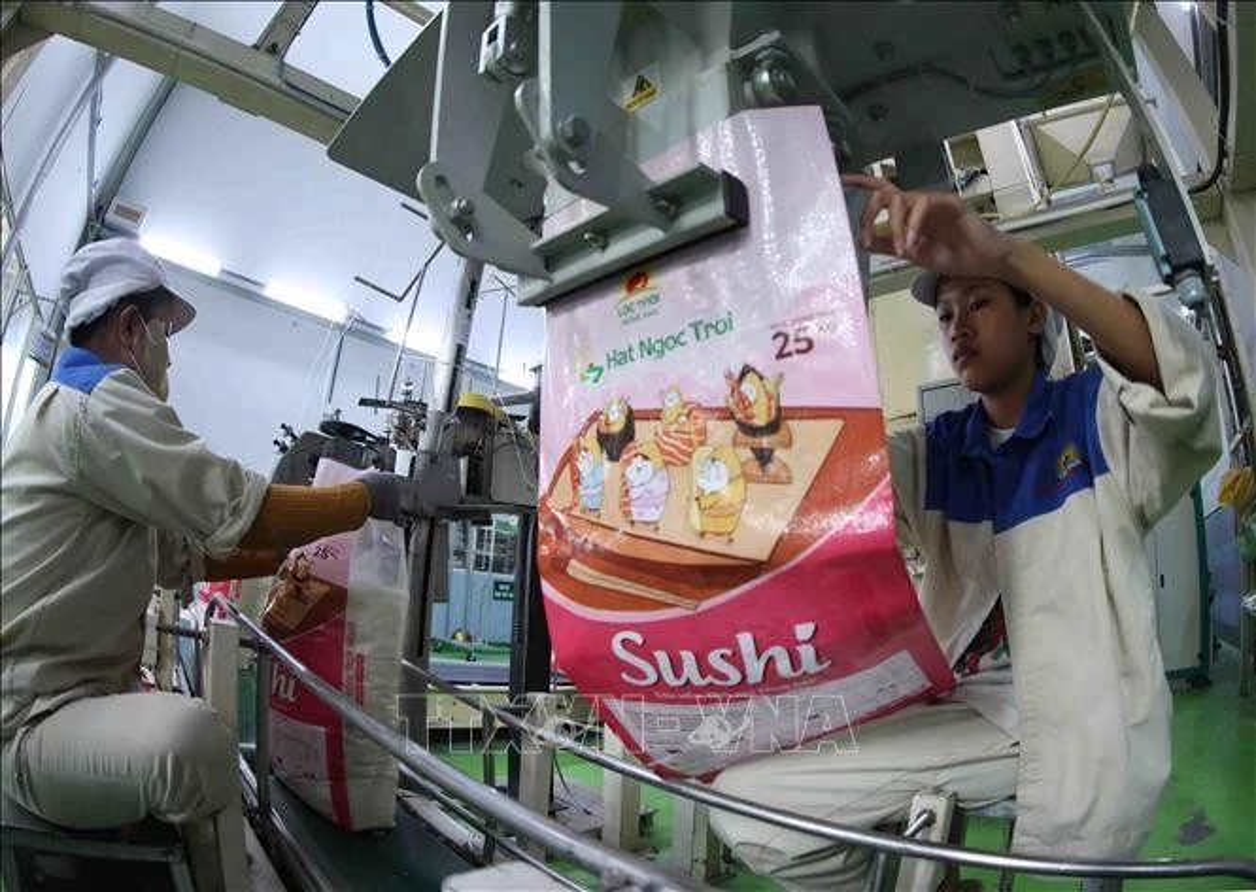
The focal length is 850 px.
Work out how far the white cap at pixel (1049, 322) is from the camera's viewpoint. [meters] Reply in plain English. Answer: It's 1.27 meters away.
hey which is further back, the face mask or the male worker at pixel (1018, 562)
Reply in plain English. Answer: The face mask.
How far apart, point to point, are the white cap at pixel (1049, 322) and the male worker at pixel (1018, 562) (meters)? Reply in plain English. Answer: ~0.41 meters
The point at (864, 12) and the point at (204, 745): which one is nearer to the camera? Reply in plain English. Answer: the point at (864, 12)
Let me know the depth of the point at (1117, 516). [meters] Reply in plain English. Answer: The point at (1117, 516) sits about 1.03 meters away.
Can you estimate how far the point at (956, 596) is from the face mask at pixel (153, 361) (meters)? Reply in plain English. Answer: The distance is about 1.41 meters.
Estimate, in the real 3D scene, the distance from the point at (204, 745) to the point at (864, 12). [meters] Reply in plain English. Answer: About 1.35 meters, straight-line.
